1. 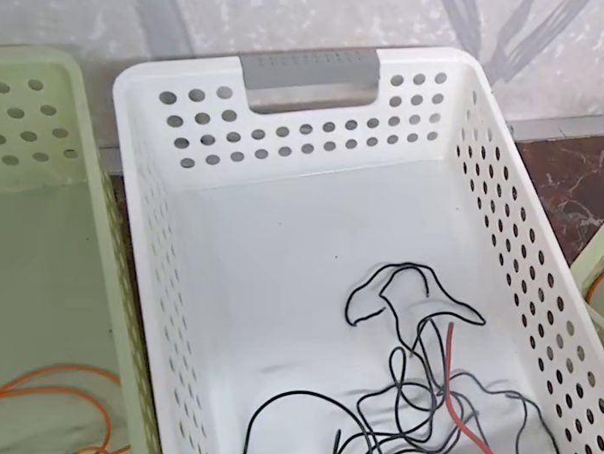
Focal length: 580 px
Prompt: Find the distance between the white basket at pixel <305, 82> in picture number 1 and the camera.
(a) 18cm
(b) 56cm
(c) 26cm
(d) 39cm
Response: d

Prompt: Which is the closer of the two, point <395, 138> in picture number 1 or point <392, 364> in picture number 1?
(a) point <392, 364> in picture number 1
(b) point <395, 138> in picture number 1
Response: a

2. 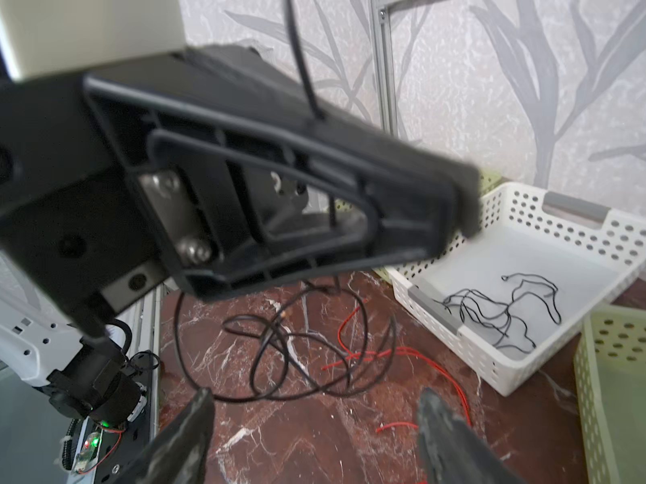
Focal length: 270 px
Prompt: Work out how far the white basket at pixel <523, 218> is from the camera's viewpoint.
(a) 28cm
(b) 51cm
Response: b

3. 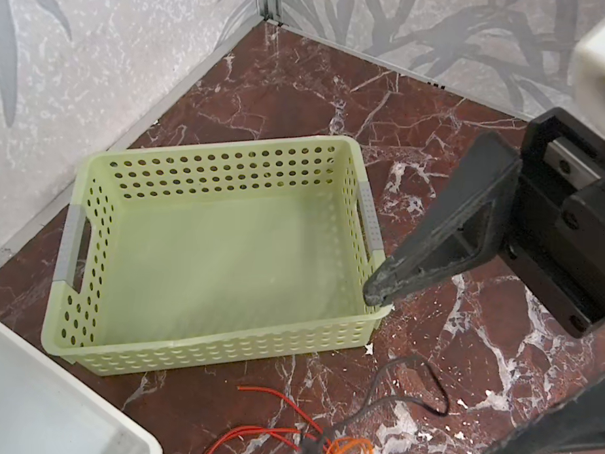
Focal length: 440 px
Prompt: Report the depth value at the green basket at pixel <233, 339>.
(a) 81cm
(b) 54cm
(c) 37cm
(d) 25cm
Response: c

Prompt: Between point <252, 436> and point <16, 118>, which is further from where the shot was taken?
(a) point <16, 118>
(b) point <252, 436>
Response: a

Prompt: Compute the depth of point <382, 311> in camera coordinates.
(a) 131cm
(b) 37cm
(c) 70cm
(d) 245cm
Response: b

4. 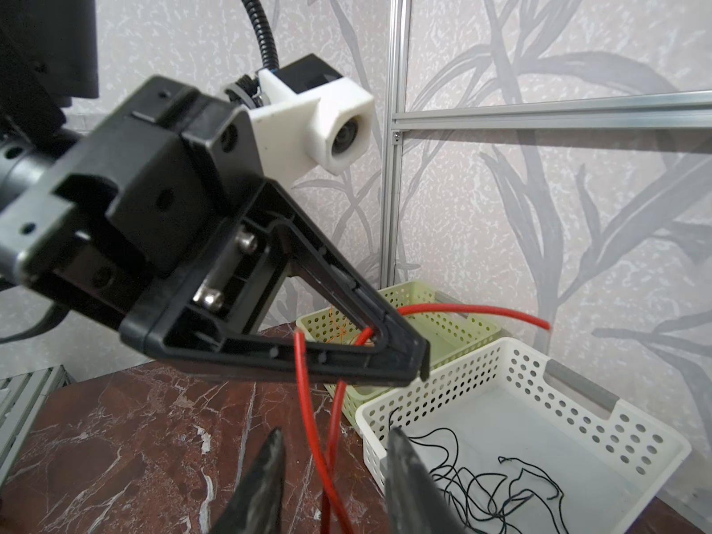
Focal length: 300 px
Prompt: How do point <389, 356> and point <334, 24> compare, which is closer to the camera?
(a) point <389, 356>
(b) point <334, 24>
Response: a

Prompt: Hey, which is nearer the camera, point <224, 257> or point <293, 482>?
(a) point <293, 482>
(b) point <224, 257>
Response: b

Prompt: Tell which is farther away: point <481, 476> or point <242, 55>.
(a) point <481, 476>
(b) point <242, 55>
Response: b

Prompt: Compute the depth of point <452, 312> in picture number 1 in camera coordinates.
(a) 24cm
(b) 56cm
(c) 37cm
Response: c

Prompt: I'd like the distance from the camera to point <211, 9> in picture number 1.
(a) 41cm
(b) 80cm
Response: a

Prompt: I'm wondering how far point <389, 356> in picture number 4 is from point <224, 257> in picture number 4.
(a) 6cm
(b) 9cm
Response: a

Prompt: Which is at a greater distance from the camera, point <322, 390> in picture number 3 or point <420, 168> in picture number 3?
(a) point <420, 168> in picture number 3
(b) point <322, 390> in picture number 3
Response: a

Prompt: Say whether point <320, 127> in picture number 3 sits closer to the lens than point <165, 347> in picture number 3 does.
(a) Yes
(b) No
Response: b

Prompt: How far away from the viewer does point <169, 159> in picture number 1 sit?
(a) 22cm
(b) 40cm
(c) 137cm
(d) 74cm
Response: b

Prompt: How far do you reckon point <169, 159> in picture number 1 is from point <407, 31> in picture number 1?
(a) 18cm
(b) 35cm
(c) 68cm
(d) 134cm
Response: a

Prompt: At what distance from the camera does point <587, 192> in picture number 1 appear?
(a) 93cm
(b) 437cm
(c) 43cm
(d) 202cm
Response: c

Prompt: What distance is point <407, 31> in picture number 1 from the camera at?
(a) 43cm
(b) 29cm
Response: a

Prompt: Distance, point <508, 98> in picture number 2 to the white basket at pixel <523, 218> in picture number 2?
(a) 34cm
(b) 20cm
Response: b

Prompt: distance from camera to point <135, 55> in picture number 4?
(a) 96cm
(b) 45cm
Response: b

